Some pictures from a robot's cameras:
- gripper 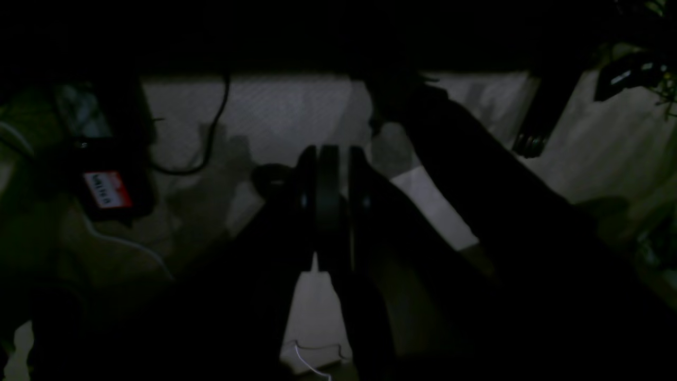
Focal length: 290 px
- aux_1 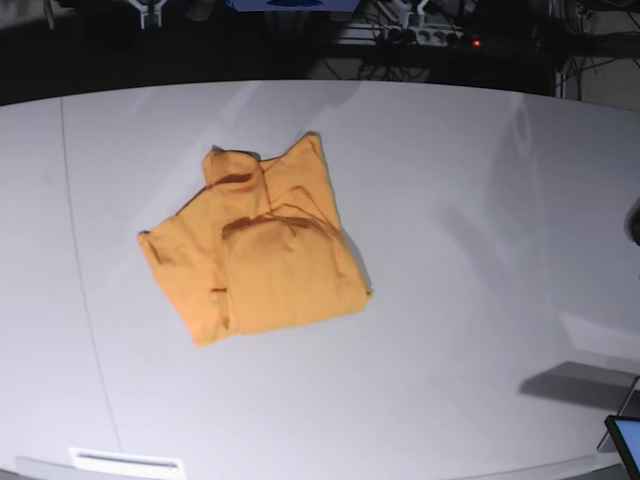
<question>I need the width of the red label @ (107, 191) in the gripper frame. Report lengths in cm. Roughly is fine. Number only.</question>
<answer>4</answer>
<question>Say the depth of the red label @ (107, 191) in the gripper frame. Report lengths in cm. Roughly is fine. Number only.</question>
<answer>38</answer>
